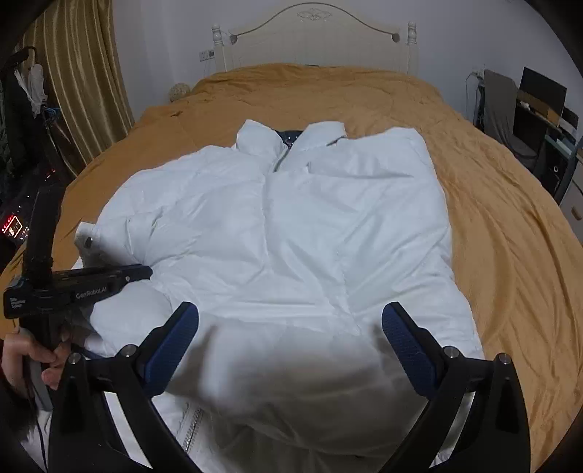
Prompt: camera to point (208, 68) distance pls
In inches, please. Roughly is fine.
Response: It's roughly 53 inches from the lens.

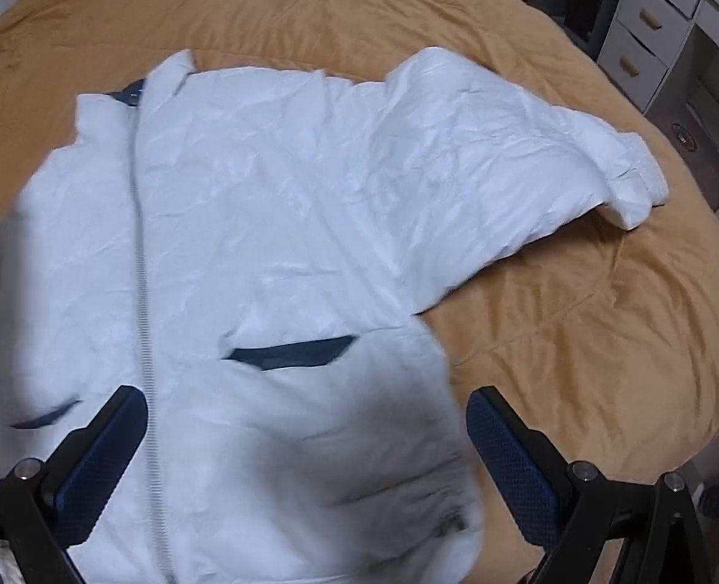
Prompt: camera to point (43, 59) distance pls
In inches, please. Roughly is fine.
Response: It's roughly 24 inches from the lens.

